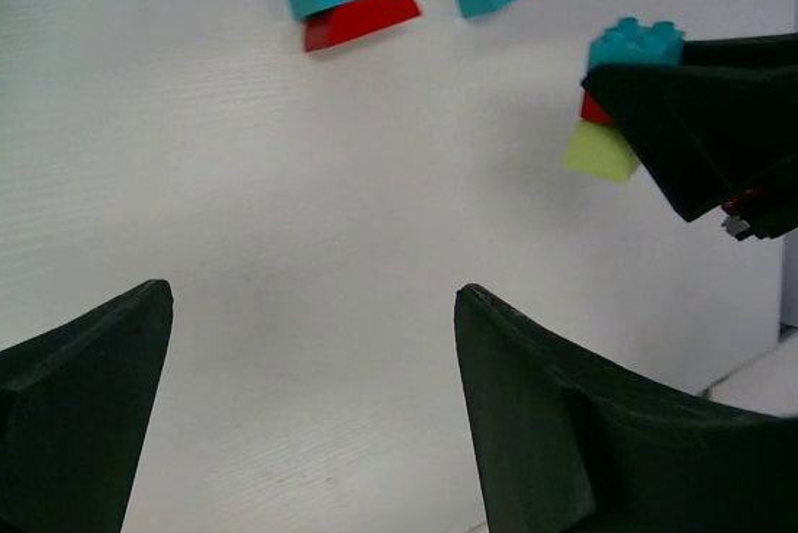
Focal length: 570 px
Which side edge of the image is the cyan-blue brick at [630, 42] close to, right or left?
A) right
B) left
A
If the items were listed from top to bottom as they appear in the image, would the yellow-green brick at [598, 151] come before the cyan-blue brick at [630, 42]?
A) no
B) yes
A
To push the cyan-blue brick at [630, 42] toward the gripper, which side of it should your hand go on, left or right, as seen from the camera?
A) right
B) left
A
